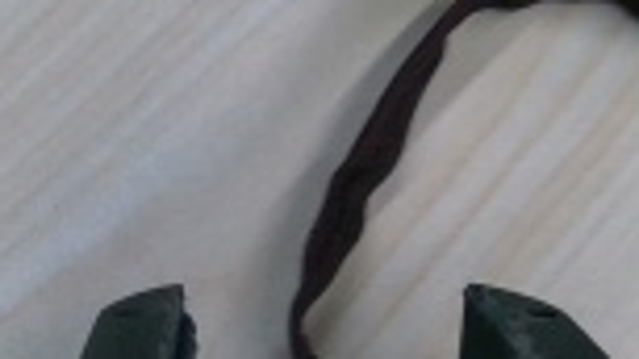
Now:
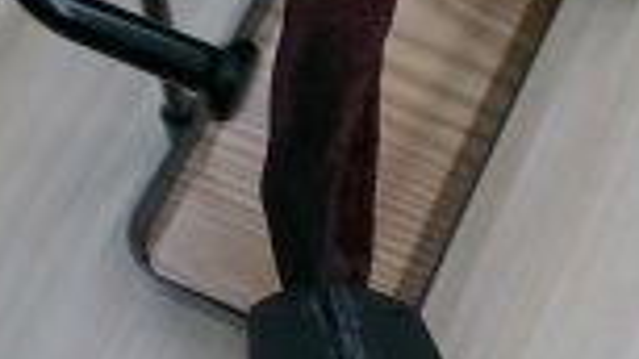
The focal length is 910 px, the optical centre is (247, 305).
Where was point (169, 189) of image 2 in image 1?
out of view
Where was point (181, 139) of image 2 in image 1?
out of view
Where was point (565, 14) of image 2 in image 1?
out of view
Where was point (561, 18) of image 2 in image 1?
out of view
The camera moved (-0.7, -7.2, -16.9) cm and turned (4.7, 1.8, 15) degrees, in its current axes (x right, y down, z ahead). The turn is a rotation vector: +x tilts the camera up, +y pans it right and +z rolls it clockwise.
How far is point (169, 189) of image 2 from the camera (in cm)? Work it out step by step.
In image 1: out of view, so can't triangulate
Estimated depth ≈ 32.0 cm
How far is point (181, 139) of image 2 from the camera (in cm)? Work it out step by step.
In image 1: out of view, so can't triangulate
Estimated depth ≈ 31.5 cm
